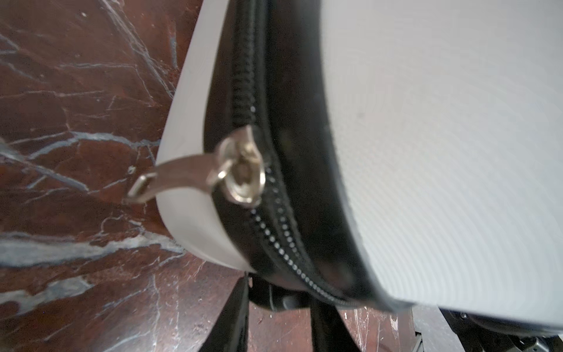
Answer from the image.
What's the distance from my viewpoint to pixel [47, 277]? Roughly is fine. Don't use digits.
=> three inches
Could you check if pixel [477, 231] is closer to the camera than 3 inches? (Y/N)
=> Y
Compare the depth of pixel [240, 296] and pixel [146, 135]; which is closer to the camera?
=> pixel [240, 296]
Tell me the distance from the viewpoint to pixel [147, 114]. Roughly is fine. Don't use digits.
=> five inches
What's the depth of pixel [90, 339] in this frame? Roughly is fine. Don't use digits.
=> four inches
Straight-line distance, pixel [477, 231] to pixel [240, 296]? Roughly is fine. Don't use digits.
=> three inches
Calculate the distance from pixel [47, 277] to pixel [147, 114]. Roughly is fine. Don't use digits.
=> four inches
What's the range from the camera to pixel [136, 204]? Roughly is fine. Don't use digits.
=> five inches
